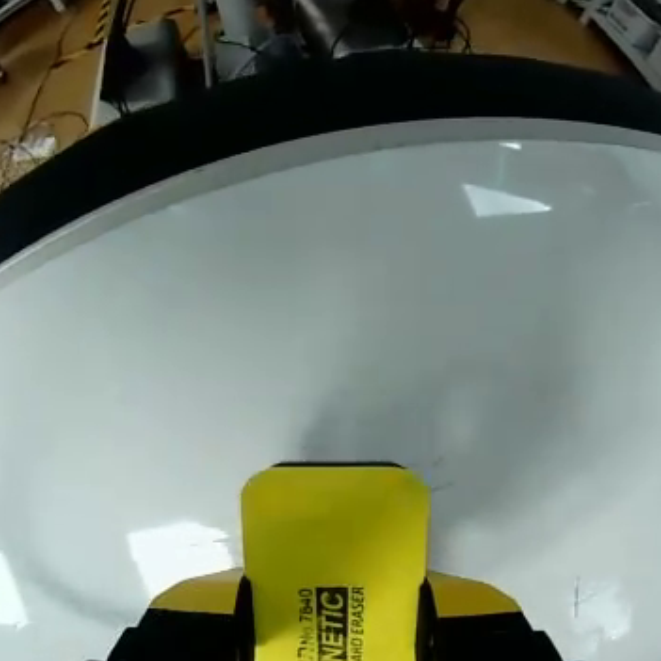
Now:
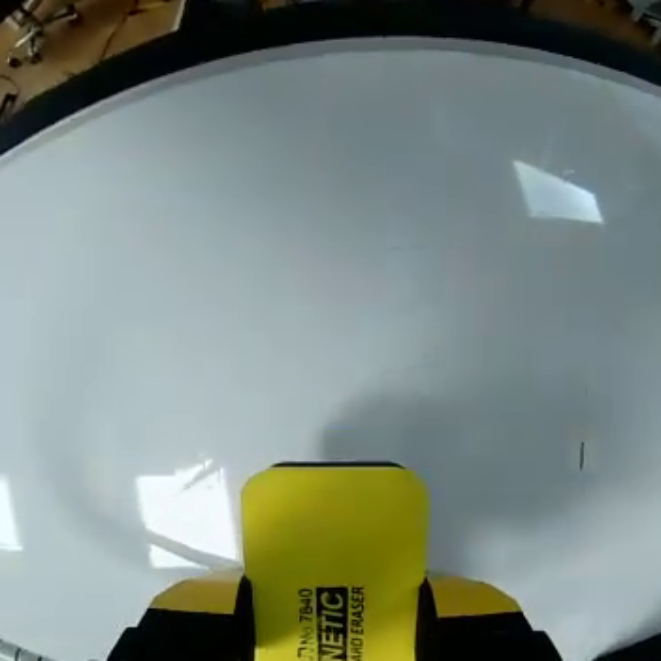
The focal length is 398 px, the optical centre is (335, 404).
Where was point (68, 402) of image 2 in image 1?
[83, 622]
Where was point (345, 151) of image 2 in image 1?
[311, 335]
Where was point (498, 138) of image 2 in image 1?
[485, 277]
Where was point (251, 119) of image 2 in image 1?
[190, 294]
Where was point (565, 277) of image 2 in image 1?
[562, 441]
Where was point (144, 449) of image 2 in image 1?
hidden
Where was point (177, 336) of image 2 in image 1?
[176, 571]
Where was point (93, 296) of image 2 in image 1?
[73, 525]
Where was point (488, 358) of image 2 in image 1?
[487, 549]
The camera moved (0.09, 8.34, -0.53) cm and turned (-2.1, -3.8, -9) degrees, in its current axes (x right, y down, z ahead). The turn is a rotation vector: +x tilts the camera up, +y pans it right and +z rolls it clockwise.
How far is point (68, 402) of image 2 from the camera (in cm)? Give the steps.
Match in image 1: (83, 622)
Lens distortion: too large to triangulate
Depth by eye ≈ 16.2 cm
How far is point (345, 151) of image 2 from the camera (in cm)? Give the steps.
Match in image 1: (311, 335)
Lens distortion: too large to triangulate
Depth by eye ≈ 15.6 cm
